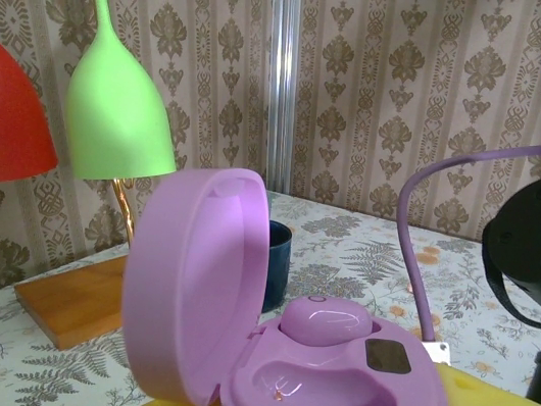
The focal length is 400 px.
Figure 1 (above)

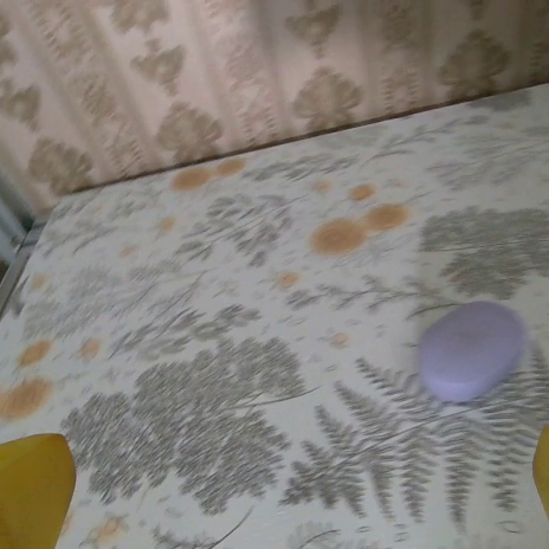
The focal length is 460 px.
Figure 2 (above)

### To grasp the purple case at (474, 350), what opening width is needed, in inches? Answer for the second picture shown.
1.7 inches

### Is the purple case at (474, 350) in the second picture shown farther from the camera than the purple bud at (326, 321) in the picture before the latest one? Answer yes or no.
yes

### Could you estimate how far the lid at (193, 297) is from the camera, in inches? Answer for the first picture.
2.8 inches

